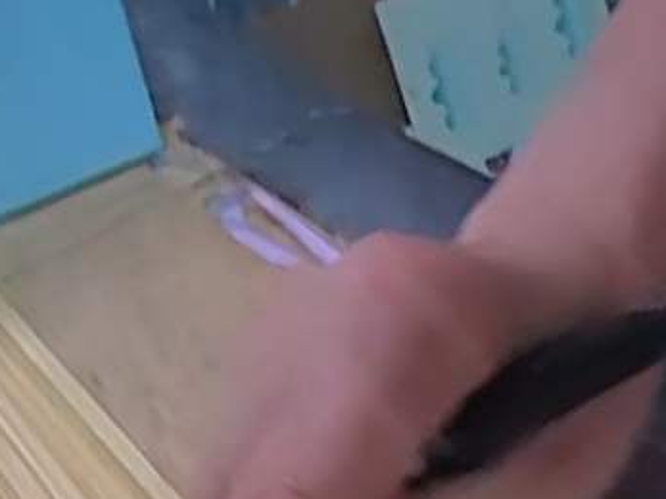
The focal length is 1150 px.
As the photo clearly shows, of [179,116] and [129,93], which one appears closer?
[179,116]

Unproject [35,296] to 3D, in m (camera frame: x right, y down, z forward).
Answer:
(-0.095, 0.015, 0.375)

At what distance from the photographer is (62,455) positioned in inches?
12.12

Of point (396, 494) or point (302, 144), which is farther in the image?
point (302, 144)

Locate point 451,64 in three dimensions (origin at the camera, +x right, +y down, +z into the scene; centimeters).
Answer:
(12.7, -19.7, 121.8)

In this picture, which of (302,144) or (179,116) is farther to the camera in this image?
(179,116)

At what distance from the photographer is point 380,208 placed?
0.39 metres

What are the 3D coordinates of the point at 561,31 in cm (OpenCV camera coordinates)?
(25.5, -24.3, 127.2)

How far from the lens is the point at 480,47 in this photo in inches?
48.50

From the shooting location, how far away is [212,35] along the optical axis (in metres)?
1.07

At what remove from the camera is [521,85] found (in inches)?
49.68

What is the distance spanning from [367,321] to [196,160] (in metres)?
0.28

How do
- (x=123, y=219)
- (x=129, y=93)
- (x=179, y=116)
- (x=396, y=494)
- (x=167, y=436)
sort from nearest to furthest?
(x=396, y=494), (x=167, y=436), (x=123, y=219), (x=179, y=116), (x=129, y=93)

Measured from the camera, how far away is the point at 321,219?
15.28 inches

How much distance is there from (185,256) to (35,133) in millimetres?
168

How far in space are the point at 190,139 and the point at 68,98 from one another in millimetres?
86

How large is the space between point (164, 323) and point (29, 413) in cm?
5.0

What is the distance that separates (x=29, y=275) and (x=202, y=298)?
0.07 meters

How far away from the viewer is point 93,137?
549mm

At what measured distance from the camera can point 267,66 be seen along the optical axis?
110.6cm

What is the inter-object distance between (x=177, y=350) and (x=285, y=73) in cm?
81.5

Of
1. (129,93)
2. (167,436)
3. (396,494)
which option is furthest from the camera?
(129,93)

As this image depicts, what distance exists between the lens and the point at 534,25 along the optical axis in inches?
49.52
